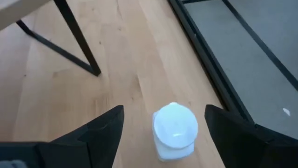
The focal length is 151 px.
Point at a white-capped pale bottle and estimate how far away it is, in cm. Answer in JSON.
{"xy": [174, 130], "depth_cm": 12.8}
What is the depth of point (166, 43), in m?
0.29
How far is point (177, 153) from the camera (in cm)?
13.6
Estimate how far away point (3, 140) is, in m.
0.20
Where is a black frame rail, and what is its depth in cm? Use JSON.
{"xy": [210, 61], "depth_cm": 24.9}
